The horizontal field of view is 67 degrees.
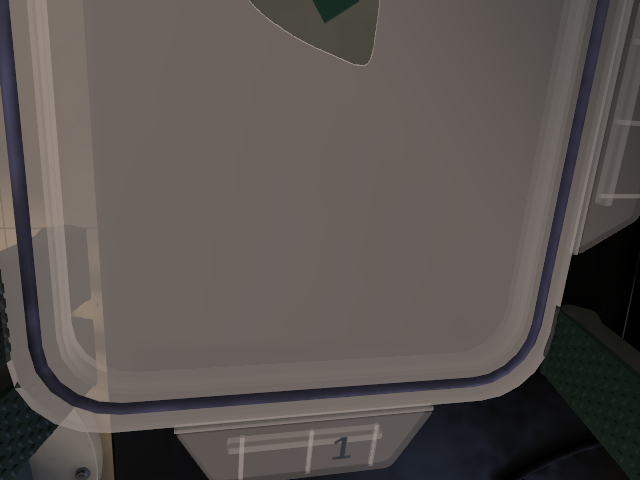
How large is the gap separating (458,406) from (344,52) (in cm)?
13.2

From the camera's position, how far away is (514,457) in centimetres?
19.6

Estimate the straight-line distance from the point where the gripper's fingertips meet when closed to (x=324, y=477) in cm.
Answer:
5.6

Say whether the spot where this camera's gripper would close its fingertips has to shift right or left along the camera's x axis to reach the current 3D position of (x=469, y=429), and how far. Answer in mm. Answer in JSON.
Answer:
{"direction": "right", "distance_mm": 58}

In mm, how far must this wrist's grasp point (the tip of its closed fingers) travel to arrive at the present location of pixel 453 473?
83

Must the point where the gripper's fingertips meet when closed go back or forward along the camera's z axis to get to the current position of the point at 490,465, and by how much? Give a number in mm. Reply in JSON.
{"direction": "forward", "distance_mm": 21}

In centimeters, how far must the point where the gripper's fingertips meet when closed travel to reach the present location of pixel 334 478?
5.8

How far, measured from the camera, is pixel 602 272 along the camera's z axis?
0.179m

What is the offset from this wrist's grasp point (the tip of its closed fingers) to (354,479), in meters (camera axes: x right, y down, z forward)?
(0.013, 0.059, 0.007)

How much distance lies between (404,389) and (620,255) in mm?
95

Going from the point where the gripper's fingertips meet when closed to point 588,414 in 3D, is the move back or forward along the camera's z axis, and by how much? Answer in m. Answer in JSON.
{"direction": "back", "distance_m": 0.027}

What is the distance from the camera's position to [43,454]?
2.782 ft

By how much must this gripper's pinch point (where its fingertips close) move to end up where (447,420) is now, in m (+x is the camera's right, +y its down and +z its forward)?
(0.048, 0.038, 0.009)

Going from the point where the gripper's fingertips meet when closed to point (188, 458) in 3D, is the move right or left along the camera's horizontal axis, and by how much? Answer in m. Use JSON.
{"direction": "left", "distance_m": 0.043}

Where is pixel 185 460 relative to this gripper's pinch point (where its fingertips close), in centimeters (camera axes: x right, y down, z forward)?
(-4.4, 4.3, -1.2)

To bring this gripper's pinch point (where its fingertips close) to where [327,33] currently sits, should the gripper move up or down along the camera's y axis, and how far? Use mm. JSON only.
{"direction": "up", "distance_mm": 82}

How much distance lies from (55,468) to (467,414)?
0.920m

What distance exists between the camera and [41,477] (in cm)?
85.9

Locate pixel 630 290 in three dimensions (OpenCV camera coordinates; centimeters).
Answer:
(11.5, 1.9, 18.1)

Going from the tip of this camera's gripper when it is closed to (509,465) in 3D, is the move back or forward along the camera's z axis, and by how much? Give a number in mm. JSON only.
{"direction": "forward", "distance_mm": 23}
